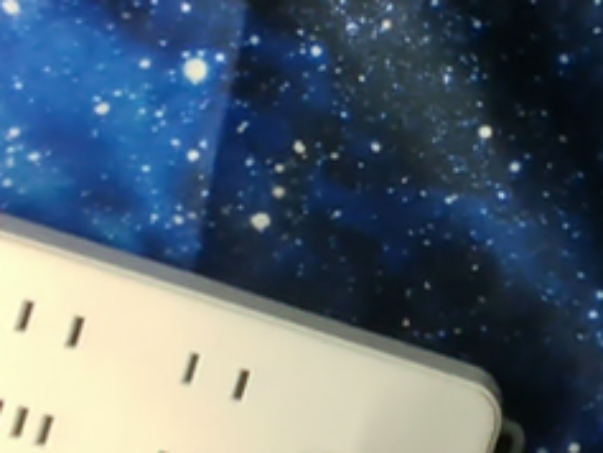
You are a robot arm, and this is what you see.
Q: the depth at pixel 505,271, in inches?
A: The depth is 11.7 inches.
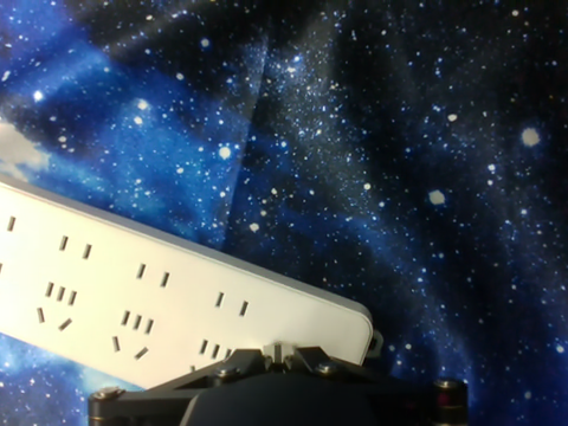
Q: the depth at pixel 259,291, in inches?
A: The depth is 10.3 inches.
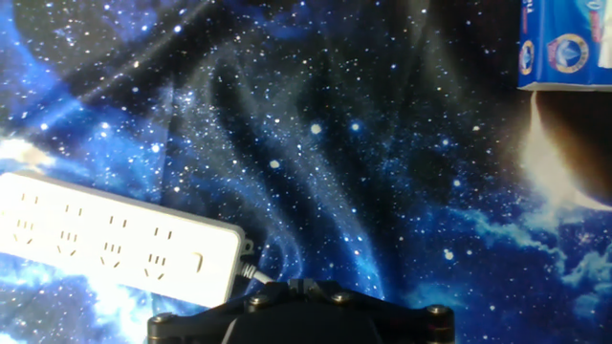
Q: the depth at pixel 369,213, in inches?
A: The depth is 15.7 inches.
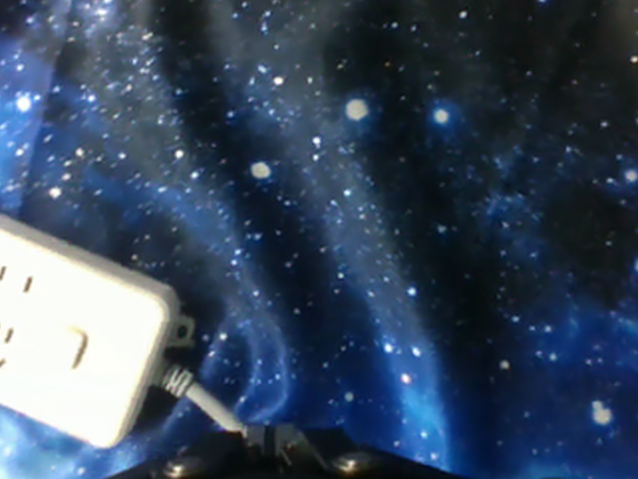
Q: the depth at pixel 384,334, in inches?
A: The depth is 15.9 inches.
